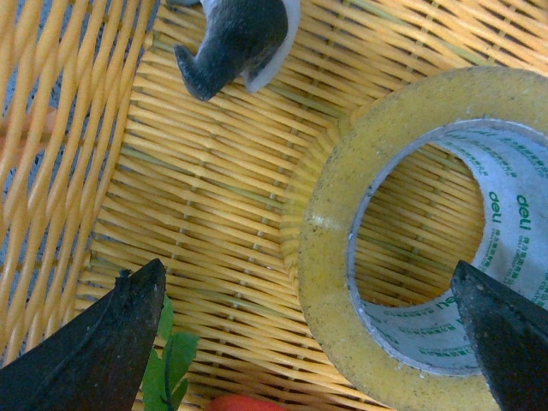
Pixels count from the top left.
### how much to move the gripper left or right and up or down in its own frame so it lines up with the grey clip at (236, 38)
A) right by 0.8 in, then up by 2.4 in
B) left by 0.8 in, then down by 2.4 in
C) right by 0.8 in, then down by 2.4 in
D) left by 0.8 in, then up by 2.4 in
D)

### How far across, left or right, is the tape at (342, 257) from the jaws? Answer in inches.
right by 0.4 in

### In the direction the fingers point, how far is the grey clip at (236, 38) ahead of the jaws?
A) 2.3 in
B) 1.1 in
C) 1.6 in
B)

